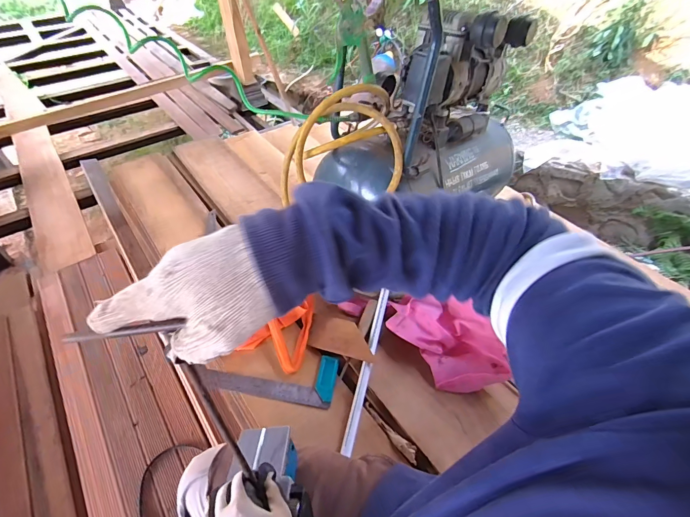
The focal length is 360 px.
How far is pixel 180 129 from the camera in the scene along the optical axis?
2.34 meters

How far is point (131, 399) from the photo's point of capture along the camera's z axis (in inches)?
39.75

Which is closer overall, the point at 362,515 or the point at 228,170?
the point at 362,515

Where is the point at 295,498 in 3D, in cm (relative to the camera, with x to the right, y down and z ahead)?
(-6.0, 28.8, 42.5)

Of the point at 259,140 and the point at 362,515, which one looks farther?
the point at 259,140

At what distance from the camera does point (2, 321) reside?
3.911 ft

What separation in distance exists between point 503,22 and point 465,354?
66.6cm

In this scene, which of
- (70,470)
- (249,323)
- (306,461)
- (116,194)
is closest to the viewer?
(249,323)

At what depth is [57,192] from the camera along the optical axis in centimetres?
179.3

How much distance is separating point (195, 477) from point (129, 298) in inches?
15.99

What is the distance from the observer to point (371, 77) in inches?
25.73

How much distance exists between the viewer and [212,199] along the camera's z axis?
3.947 ft

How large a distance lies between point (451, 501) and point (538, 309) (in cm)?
16.1

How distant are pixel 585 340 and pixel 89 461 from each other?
1.18m

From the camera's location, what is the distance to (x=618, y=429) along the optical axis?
182 millimetres

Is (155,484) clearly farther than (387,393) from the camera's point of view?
Yes

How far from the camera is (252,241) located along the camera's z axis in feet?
0.77

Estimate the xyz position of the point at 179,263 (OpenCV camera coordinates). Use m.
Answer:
(-0.114, 0.003, 0.244)

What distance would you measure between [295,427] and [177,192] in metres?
0.91

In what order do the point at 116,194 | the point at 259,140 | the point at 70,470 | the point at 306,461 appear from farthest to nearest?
the point at 259,140
the point at 116,194
the point at 70,470
the point at 306,461

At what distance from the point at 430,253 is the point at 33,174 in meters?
2.44

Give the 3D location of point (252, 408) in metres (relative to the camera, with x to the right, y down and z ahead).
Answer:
(-0.193, 0.313, 0.738)

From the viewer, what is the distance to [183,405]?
3.280 feet
